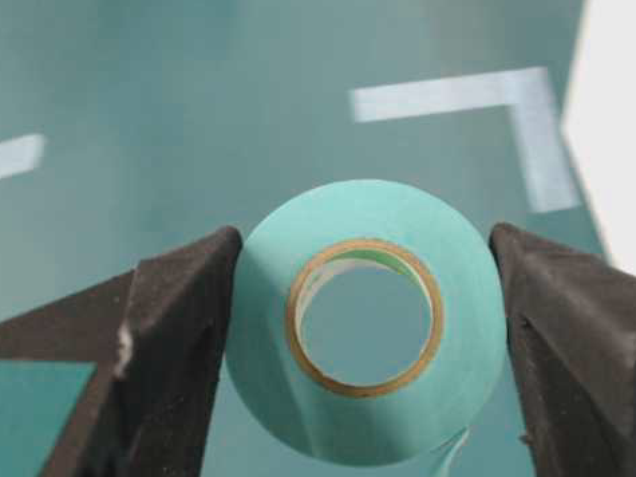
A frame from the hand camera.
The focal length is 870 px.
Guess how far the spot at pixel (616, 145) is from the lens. 12.0 inches, roughly.
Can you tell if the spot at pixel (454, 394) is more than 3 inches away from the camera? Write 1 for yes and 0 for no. 1
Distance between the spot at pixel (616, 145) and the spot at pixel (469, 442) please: Roughly 4.8 inches.
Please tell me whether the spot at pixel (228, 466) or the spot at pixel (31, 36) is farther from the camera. The farther one is the spot at pixel (31, 36).
